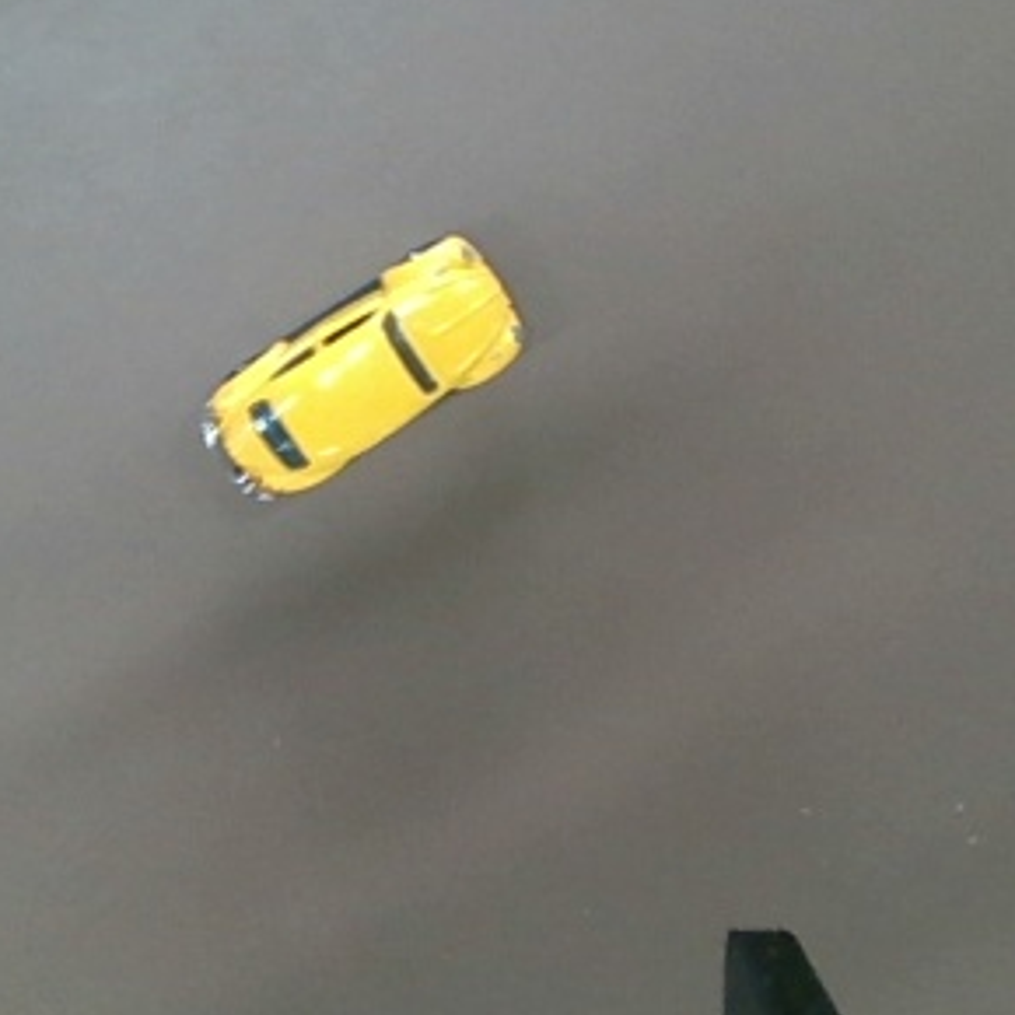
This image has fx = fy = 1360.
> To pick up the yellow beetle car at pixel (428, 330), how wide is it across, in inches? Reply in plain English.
The yellow beetle car at pixel (428, 330) is roughly 1.8 in across.
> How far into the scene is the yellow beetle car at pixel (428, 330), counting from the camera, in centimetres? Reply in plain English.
Seen from the camera, the yellow beetle car at pixel (428, 330) lies at a depth of 43.7 cm.
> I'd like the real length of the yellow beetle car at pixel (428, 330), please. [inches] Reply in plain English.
The longest measurement of the yellow beetle car at pixel (428, 330) is around 4.2 in.
